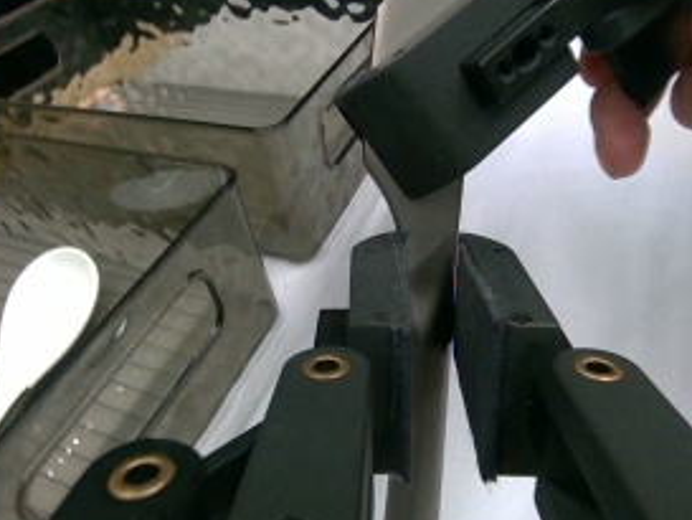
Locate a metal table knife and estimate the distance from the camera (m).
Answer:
(427,272), 0.099 m

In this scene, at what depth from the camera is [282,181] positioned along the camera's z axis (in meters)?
0.24

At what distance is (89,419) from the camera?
0.16m

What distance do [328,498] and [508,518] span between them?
15.1 centimetres

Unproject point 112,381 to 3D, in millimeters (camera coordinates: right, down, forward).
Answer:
(-68, 35, 165)

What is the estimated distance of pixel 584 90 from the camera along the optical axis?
0.34 m

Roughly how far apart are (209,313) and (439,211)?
128 millimetres

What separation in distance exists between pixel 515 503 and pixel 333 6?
0.952ft

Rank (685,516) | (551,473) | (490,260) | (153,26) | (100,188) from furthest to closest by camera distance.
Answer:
(153,26), (100,188), (490,260), (551,473), (685,516)

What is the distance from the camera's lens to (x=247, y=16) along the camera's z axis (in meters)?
0.36

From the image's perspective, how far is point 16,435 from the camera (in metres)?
0.14

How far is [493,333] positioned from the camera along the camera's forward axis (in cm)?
7.6

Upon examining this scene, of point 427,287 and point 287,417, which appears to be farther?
point 427,287

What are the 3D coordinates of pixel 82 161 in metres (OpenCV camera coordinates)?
(-0.114, -0.043, 0.246)

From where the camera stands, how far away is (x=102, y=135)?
25.7cm

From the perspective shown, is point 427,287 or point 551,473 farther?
point 427,287

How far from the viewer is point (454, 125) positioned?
3.86 inches

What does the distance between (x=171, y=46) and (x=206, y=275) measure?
0.28m
